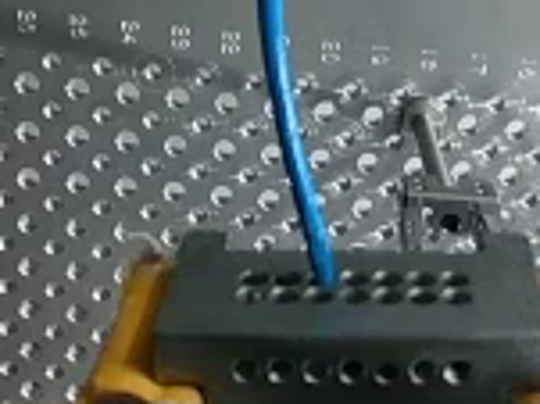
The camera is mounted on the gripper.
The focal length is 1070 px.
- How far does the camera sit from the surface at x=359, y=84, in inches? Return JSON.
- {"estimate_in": 18.1}
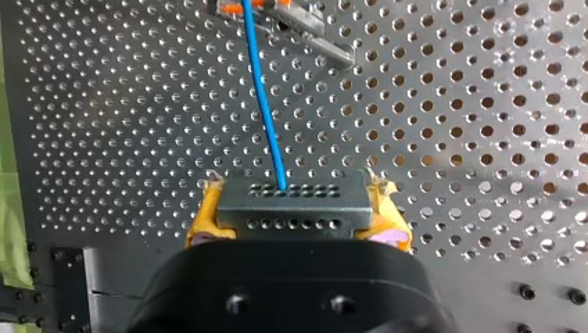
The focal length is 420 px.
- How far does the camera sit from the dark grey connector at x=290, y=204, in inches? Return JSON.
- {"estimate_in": 4.4}
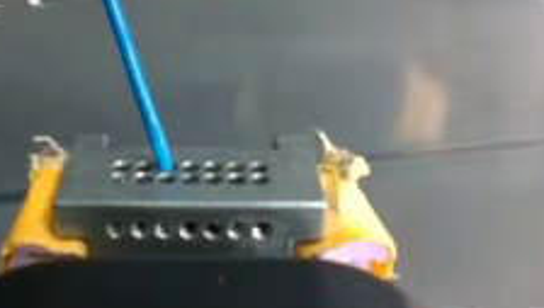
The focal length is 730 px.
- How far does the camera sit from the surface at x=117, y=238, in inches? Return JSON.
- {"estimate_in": 4.4}
